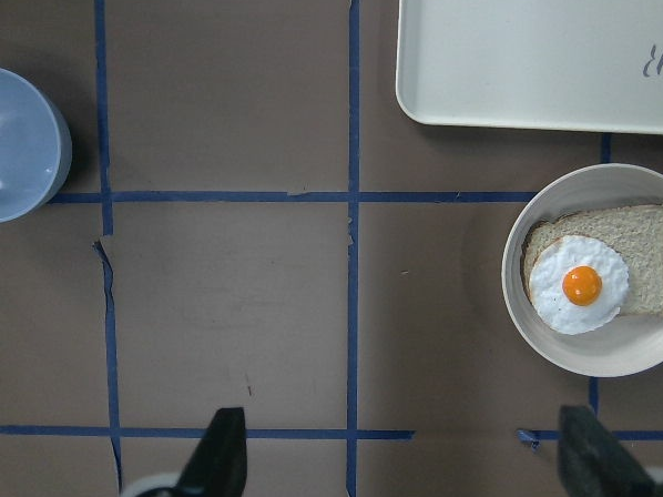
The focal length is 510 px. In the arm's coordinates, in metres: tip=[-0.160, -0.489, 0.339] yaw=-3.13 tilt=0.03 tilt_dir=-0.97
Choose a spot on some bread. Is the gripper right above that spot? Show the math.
Bread: at (636, 231)
Spot straight below the gripper: (376, 265)
Error right in the image ≈ 0.242 m
Error up in the image ≈ 0.034 m
Image right, in the arm's axes = (cos(yaw), sin(yaw)) = (cos(-3.13), sin(-3.13)) = (-1.000, -0.012)
Image up, in the arm's axes = (-sin(yaw), cos(yaw)) = (0.012, -1.000)
Move = error right × image right + error up × image up = 0.242 × (-1.000, -0.012) + 0.034 × (0.012, -1.000) = (-0.242, -0.037) m
Goal = tip + move = (-0.160, -0.489) + (-0.242, -0.037) = (-0.402, -0.526) m
Length of the move = √((-0.242)² + (-0.037)²) = 0.245 m
Lined up (within 0.02 m)? 0.245 ≥ 0.02, so no
